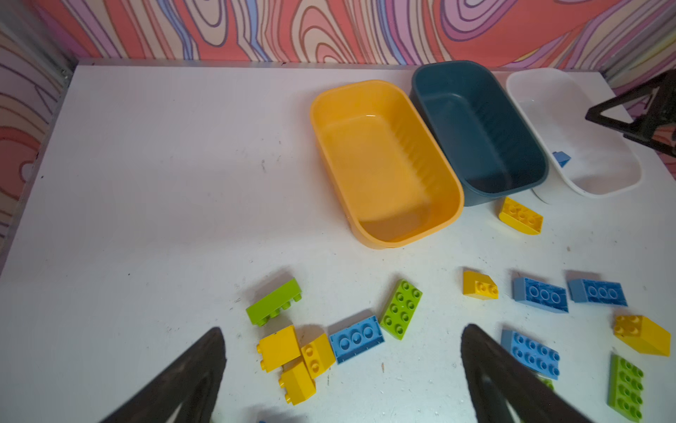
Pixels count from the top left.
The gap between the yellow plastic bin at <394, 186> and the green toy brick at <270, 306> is 88 millimeters.
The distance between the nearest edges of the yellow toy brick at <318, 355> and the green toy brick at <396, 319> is 67 millimeters.
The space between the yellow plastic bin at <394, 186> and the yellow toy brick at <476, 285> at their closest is 67 millimeters.
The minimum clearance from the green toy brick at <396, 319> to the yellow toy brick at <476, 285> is 69 millimeters.
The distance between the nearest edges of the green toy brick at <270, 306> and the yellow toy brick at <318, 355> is 44 millimeters.
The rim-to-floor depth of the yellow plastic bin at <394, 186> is 62 millimeters.
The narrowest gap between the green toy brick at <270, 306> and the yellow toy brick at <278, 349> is 15 millimeters.
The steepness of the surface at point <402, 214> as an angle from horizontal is 0 deg.
